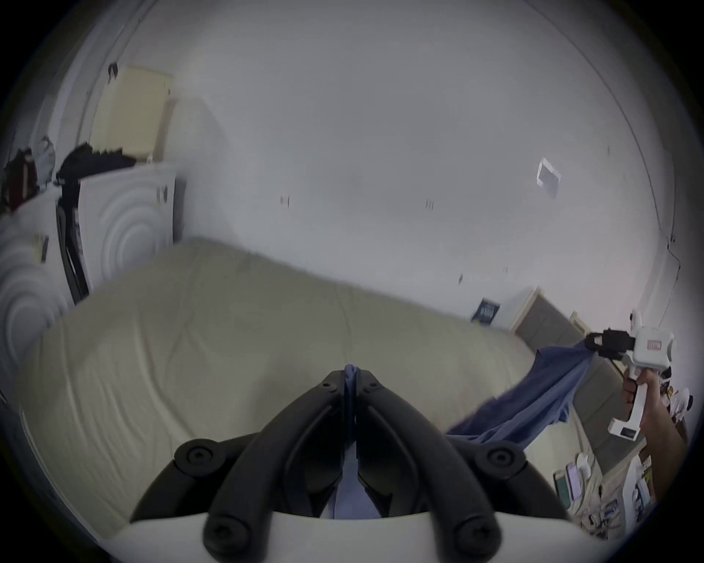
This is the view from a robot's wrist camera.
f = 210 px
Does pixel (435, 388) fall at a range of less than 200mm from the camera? nope
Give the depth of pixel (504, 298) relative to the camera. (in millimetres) That's 1086mm.
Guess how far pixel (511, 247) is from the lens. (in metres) Estimated at 0.943m.
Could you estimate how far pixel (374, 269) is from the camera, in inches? 40.9in, roughly.
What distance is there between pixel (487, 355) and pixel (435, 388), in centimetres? Roughly 43.9cm in a straight line.
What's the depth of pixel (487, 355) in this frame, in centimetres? Maybe 77.7cm.
